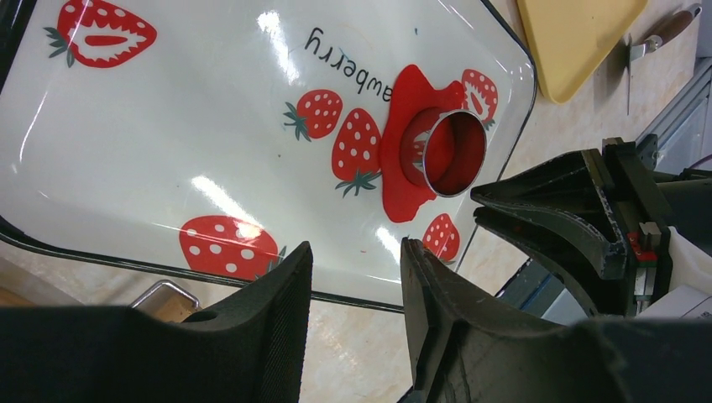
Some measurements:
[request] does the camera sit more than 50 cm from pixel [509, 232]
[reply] No.
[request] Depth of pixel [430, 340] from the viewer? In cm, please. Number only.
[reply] 10.5
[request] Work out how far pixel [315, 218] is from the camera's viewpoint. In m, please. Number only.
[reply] 0.270
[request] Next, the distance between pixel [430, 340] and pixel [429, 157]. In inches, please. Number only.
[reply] 8.8
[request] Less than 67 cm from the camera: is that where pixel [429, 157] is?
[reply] Yes.
